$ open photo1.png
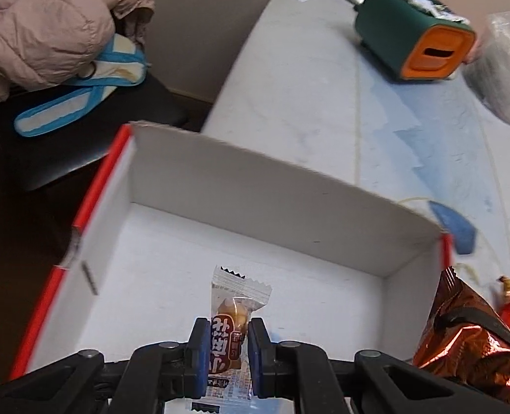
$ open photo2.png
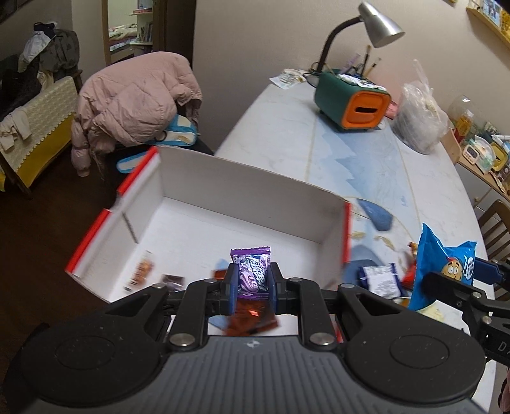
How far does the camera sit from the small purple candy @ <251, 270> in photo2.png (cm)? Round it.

15cm or so.

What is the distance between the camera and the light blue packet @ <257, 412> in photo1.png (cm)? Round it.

About 26cm from the camera.

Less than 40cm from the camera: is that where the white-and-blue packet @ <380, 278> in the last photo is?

yes

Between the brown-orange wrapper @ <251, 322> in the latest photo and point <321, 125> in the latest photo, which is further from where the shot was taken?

Probably point <321, 125> in the latest photo.

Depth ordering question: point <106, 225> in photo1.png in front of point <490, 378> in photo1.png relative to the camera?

no

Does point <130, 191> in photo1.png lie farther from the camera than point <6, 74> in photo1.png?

no

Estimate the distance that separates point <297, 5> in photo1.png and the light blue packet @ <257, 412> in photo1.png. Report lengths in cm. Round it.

Just about 69cm.

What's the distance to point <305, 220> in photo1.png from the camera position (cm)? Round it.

31cm.

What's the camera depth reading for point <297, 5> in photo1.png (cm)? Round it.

The camera is 65cm from point <297, 5> in photo1.png.

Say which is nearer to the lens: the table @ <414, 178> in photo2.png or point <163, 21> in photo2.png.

The closer one is the table @ <414, 178> in photo2.png.

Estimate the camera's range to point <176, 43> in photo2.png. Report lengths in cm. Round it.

The depth is 202cm.

